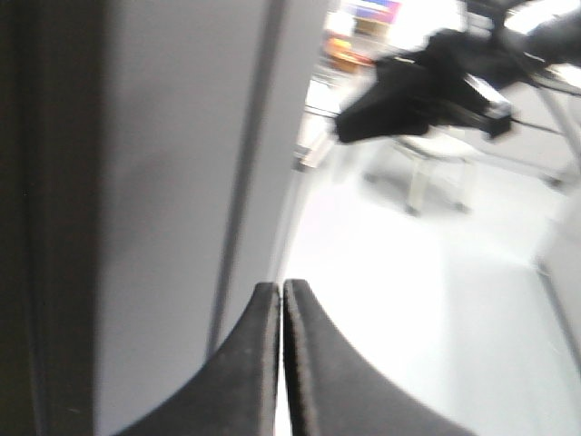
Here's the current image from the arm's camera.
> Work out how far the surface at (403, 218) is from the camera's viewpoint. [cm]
Close to 277.0 centimeters.
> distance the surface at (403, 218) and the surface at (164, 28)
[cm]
That's roughly 260.8 centimeters.
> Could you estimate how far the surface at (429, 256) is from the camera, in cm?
The camera is 244.1 centimeters from the surface at (429, 256).
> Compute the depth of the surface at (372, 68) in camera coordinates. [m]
Roughly 0.408 meters.
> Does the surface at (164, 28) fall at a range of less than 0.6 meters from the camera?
Yes
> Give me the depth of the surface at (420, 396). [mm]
Somewhere near 1686 millimeters.
